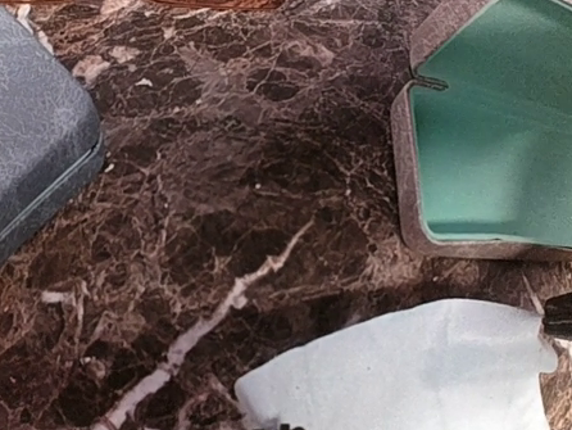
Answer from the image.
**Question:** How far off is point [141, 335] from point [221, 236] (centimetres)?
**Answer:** 4.0 centimetres

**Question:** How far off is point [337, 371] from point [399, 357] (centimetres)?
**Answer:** 2.1 centimetres

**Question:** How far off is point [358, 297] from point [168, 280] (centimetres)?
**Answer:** 6.3 centimetres

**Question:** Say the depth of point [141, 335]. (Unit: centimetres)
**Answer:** 12.6 centimetres

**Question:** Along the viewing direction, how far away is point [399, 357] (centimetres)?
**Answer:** 13.3 centimetres

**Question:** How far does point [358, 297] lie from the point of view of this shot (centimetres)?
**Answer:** 14.7 centimetres

